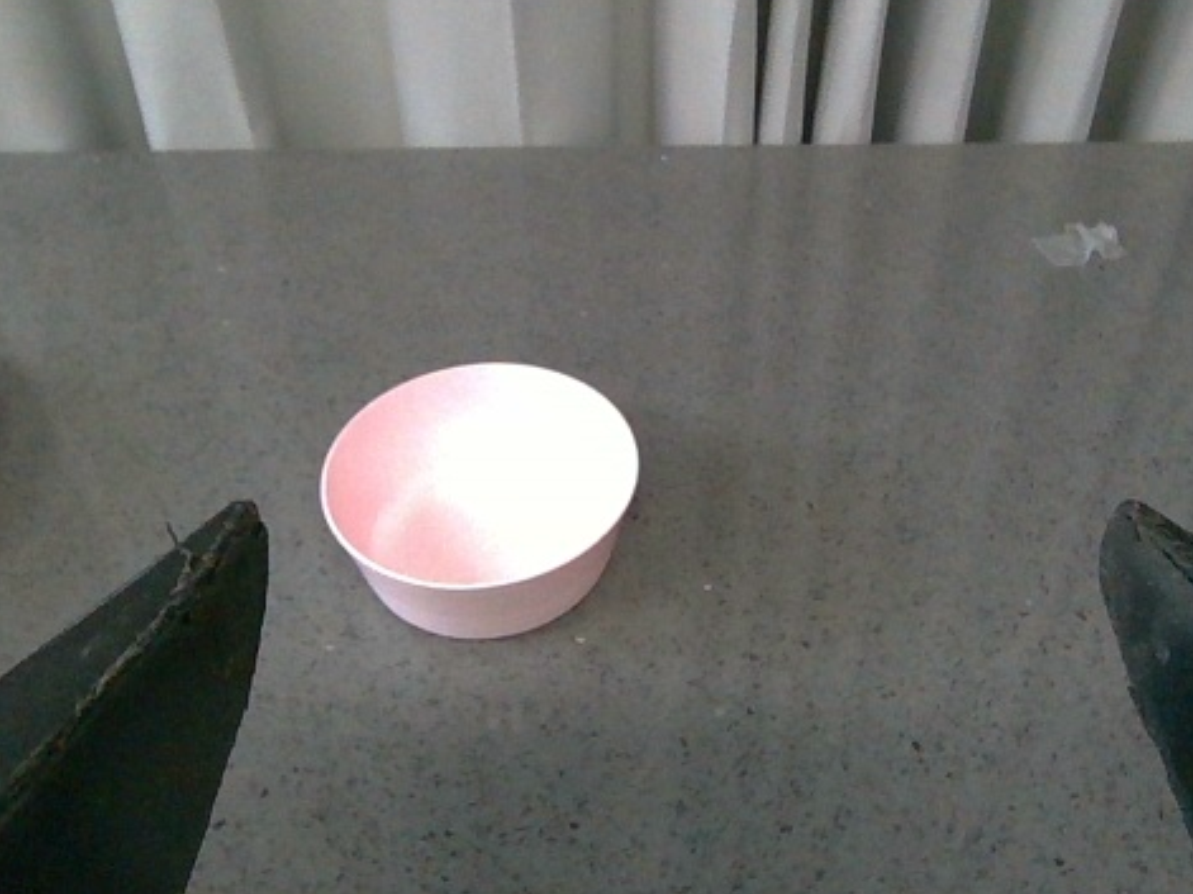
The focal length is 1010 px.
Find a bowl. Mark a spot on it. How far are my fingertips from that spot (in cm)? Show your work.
Where the fingertips would meet: pixel (680, 530), depth ≈ 10.0 cm
Bowl: pixel (479, 497), depth ≈ 41.9 cm
Forward = object depth - fingertip depth = 41.9 - 10.0 = 31.9 cm
Right of the fingertips ≈ -5.8 cm
Down from the fingertips ≈ 5.8 cm
Total distance = √(forward² + right² + down²) = √(31.9² + (-5.8)² + 5.8²) = 32.9 cm
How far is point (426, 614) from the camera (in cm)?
35.4
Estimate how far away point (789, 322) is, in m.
0.530
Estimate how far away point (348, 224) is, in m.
0.621
